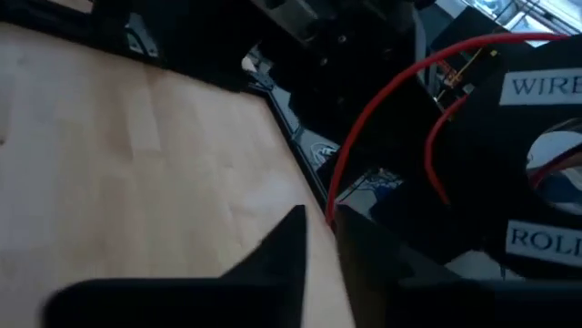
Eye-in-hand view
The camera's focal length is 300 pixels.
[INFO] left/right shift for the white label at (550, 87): 5.6 centimeters right
